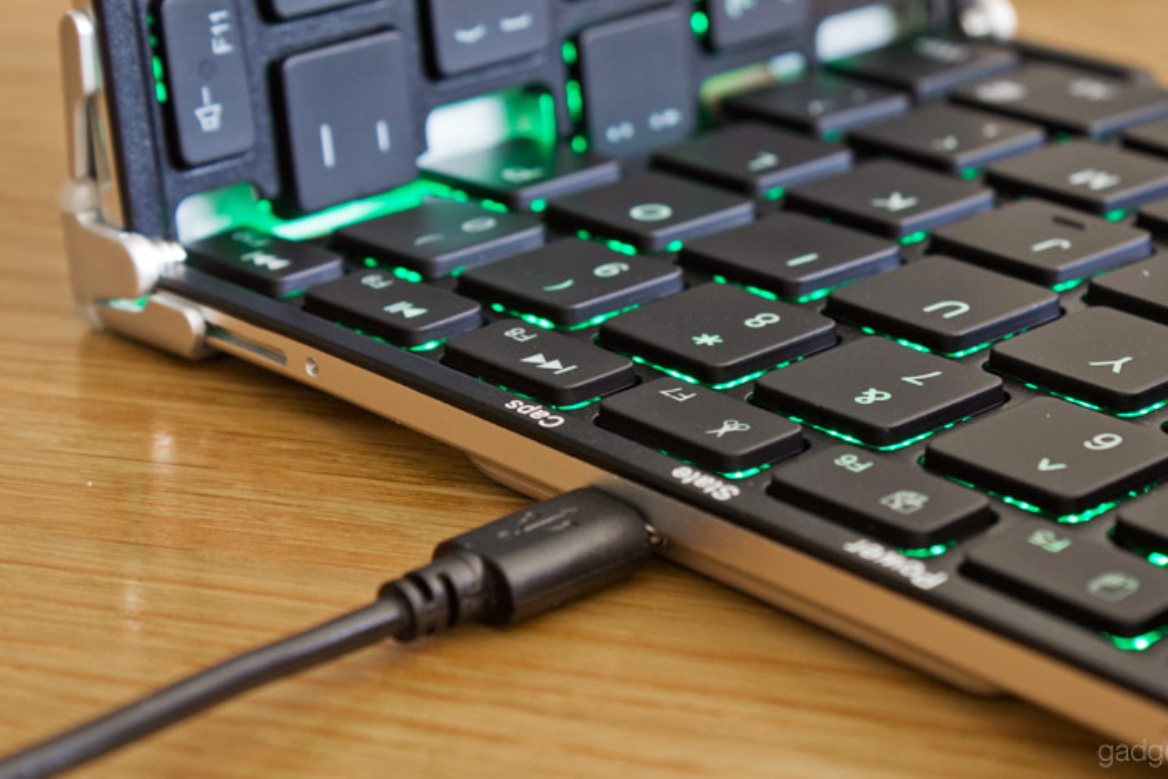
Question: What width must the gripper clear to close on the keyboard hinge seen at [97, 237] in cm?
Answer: 1.0 centimeters

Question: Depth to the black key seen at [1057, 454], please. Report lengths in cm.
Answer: 19.3 centimeters

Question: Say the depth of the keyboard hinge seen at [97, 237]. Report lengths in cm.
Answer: 23.2 centimeters

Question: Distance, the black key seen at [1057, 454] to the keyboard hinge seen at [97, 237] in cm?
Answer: 9.0 centimeters

